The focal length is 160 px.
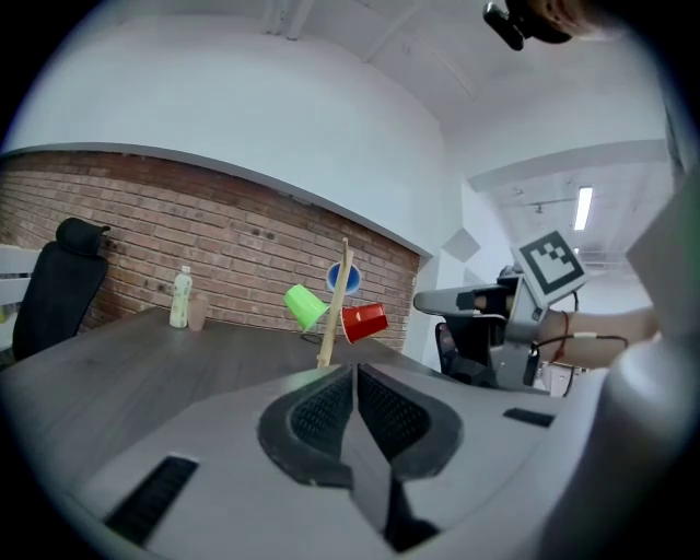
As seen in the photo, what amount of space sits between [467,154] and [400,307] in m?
1.531

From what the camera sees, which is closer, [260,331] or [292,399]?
[292,399]

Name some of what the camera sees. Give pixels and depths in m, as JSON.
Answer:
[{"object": "tree", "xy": [334, 306], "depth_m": 0.309}]

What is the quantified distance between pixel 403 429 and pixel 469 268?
180.5 cm

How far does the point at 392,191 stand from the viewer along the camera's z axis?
93.8 cm

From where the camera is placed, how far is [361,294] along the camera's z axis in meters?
1.013

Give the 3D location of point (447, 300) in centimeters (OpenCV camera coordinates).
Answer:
(10.4, 2.2, 16.1)

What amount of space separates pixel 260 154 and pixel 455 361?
1375 mm

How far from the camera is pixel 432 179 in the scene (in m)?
1.156

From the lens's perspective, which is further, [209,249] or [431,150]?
[431,150]

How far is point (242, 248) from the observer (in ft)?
2.241

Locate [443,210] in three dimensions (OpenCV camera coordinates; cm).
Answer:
(73.3, -55.3, 115.5)

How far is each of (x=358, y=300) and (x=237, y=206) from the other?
0.831 m

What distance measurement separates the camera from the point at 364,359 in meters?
0.655

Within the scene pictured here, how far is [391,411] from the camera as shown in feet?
0.229

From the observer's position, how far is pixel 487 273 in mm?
1715

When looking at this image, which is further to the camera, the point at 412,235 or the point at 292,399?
the point at 412,235

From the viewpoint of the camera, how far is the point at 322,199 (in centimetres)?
74.8
